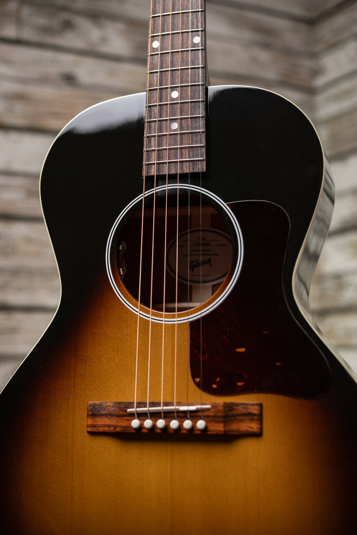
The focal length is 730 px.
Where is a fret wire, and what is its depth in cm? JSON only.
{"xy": [175, 161], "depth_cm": 60.2}
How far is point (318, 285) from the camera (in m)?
0.87
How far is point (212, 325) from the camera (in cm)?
55.1
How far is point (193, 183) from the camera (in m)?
0.59
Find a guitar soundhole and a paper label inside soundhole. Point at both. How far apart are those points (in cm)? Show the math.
Guitar soundhole: at (174, 252), depth ≈ 68.0 cm
Paper label inside soundhole: at (200, 256), depth ≈ 68.1 cm
Offset in the image plane ≈ 2.4 cm
Depth offset = 68.1 - 68.0 = 0.1 cm
Distance = √(offset in the image plane² + depth offset²) = √(2.4² + 0.1²) = 2.4 cm
